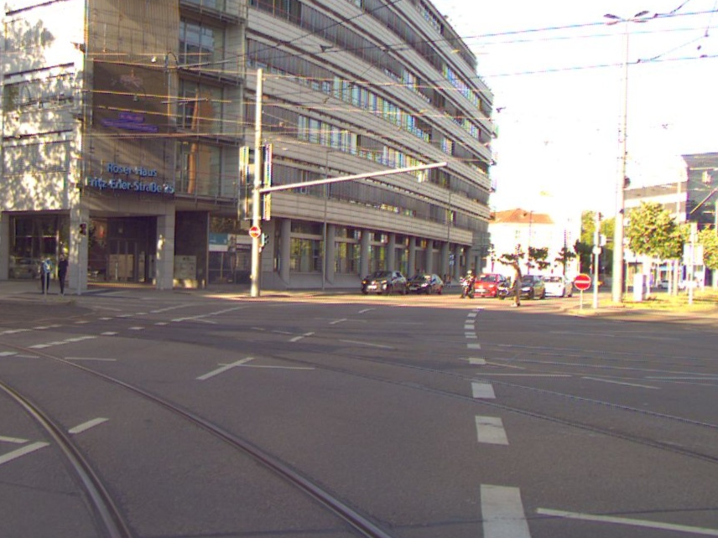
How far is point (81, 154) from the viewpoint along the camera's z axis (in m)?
38.3

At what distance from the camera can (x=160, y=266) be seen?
4324cm

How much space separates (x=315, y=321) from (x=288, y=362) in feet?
30.4

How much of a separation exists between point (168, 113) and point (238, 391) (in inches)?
1347

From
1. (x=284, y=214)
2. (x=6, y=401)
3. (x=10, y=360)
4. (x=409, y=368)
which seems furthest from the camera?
(x=284, y=214)

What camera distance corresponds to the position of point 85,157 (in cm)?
3932

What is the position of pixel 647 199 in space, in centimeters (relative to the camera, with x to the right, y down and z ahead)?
(1687, -407, 5525)

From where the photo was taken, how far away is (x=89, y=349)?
12.7 metres

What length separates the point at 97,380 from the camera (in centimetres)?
959

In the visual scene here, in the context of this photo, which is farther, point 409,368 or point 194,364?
point 409,368

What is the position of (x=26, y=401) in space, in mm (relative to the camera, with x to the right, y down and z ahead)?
(-3361, 1309, 8019)

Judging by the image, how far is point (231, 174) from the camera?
46.6m

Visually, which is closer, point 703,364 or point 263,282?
point 703,364

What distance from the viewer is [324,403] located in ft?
29.2

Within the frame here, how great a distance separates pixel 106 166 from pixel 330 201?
1886cm

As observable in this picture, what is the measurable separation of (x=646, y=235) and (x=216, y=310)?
3709cm

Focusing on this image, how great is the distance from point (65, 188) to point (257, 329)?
25.4m

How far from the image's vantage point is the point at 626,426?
28.8 ft

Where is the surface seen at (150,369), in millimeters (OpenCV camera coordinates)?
(-2718, 1285, 10653)

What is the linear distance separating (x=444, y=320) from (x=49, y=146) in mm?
25227

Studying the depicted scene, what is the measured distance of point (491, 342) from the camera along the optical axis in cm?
1788

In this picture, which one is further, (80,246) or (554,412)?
(80,246)

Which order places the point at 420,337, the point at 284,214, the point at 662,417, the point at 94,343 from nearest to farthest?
1. the point at 662,417
2. the point at 94,343
3. the point at 420,337
4. the point at 284,214
